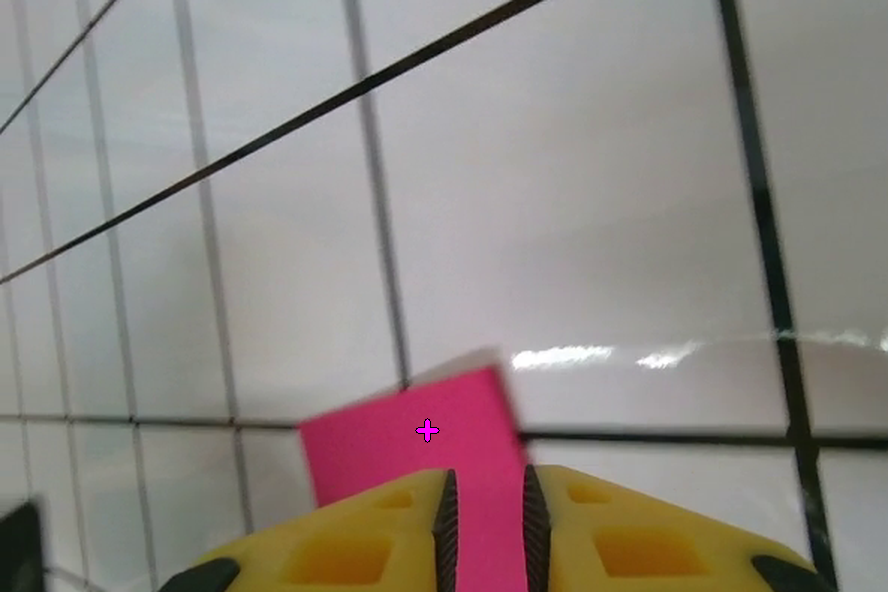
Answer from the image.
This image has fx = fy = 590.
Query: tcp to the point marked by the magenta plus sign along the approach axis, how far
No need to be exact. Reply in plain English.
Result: 6 cm in the pointing direction.
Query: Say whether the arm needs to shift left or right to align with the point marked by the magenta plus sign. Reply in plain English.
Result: Looks like left.
